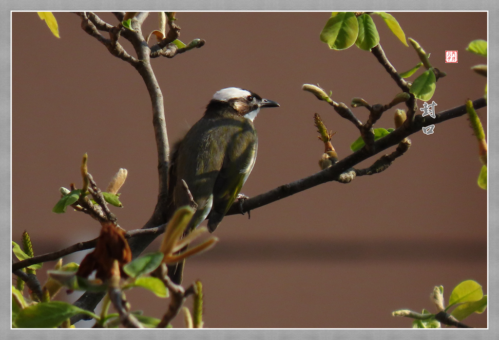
The estimated distance from the small green leaf seen at x=47, y=314 to the pointed bud seen at x=84, y=173 is 122 mm.
Lengthwise, the pointed bud seen at x=84, y=173 comes in at around 30 mm.
The small green leaf seen at x=47, y=314 is at a depth of 476 mm.
From the look of it, the pointed bud seen at x=84, y=173 is 561 mm from the camera.
